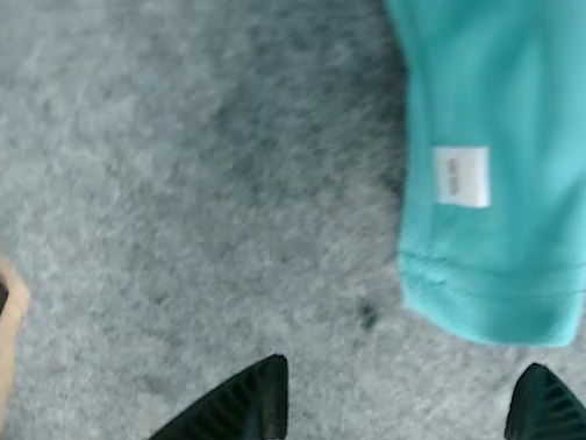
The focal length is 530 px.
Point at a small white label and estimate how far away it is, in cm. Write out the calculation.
Location: (461, 177)
Edges: (461, 147), (461, 205)
Span in pixels = 205 - 147 = 58 px
Actual span ≈ 1.7 cm
Depth = focal length * actual span / span in pixels = 530 * 1.7 / 58 = 15.5 cm
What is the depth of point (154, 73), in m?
0.155
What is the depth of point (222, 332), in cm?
17.1
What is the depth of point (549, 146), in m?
0.143
